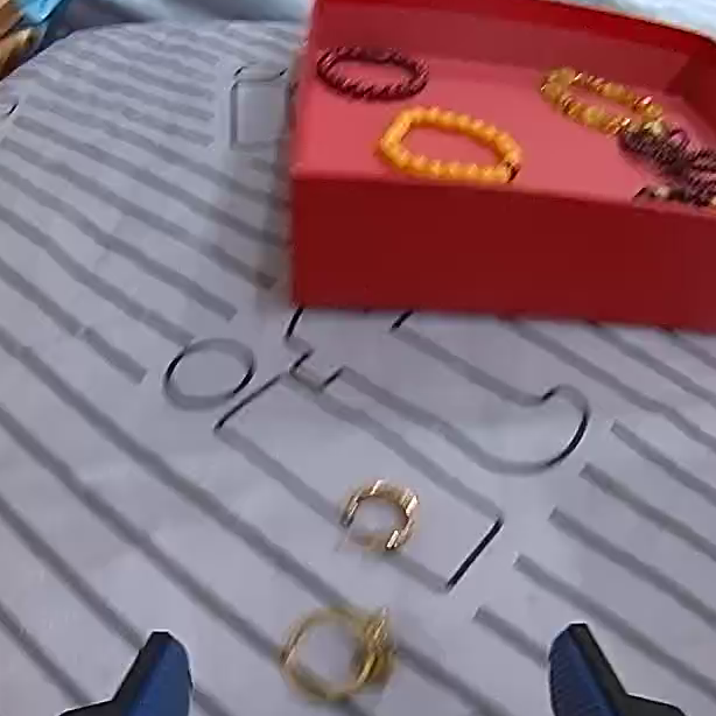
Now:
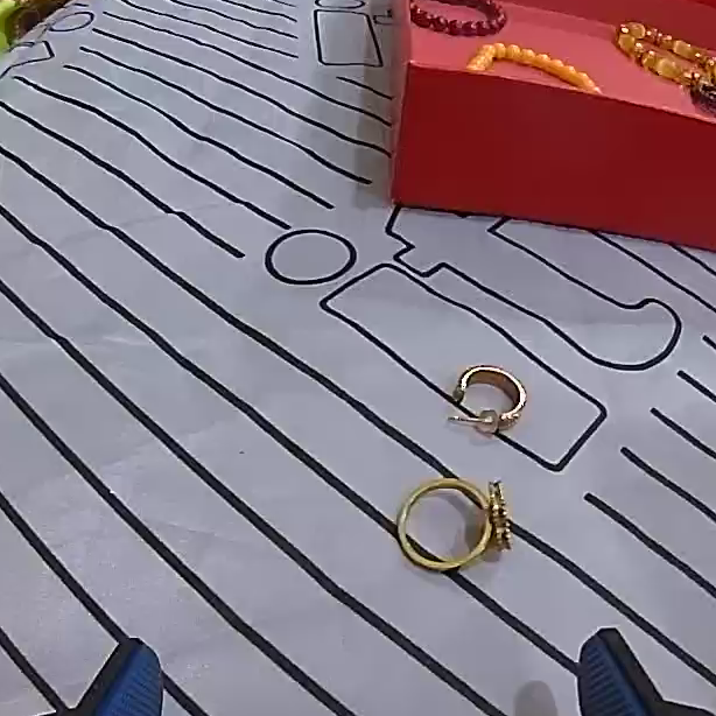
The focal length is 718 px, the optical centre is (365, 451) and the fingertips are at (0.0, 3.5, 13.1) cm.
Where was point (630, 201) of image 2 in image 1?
[538, 286]
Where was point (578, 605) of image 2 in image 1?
out of view
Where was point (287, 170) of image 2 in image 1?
[193, 273]
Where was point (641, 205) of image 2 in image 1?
[551, 289]
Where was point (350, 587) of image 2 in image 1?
out of view
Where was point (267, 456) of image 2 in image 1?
[161, 592]
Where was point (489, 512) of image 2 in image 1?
[372, 644]
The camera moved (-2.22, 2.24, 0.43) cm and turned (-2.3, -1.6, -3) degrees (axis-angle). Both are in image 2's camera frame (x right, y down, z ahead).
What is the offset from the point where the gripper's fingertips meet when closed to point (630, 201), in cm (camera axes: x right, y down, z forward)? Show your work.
In image 1: (538, 286)
Lens distortion: too large to triangulate
Depth by eye ≈ 20.7 cm
Right of the camera ≈ 8.4 cm
Down from the camera ≈ -7.9 cm
Offset = (right, down, depth) − fingertips = (8.4, -7.9, 20.7) − (0.0, 3.5, 13.1) = (8.4, -11.4, 7.6) cm
Is that point where the fingertips would close? no
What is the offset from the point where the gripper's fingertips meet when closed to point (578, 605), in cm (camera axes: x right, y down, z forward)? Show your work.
In image 1: out of view, so can't triangulate
Depth by eye ≈ 14.5 cm
Right of the camera ≈ 4.5 cm
Down from the camera ≈ 3.3 cm
Offset = (right, down, depth) − fingertips = (4.5, 3.3, 14.5) − (0.0, 3.5, 13.1) = (4.5, -0.2, 1.4) cm
Is that point where the fingertips would close? maybe
